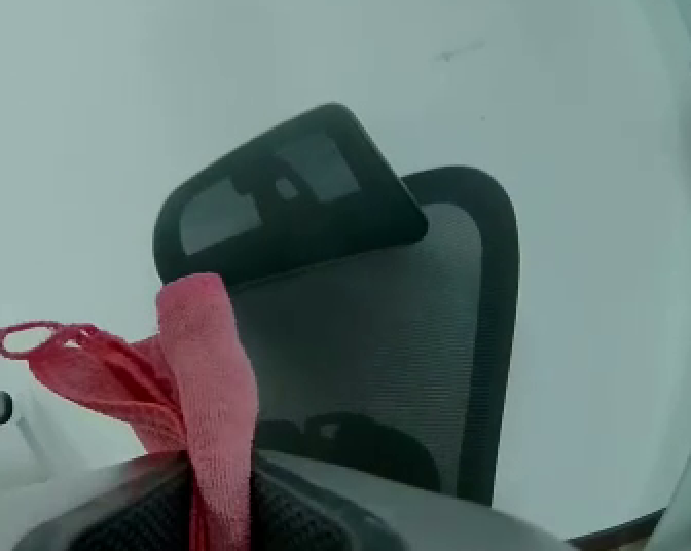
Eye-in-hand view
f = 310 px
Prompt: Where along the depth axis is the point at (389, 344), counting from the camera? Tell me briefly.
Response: Measured from the camera, the point at (389, 344) is 38.6cm away.

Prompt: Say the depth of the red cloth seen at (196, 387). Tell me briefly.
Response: Seen from the camera, the red cloth seen at (196, 387) lies at a depth of 7.9cm.

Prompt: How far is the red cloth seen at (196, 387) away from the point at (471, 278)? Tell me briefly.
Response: Going straight from the red cloth seen at (196, 387) to the point at (471, 278) covers 33.4cm.

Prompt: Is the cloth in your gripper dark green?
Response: No, it's pinkish-red.

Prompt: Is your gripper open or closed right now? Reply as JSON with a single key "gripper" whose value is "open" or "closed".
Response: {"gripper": "closed"}

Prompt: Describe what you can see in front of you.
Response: My gripper is at the bottom of the view, holding a pinkish-red cloth with a loop on one side. Beyond it is what looks like a dark mesh chair back with a headrest, against a pale, plain surface.

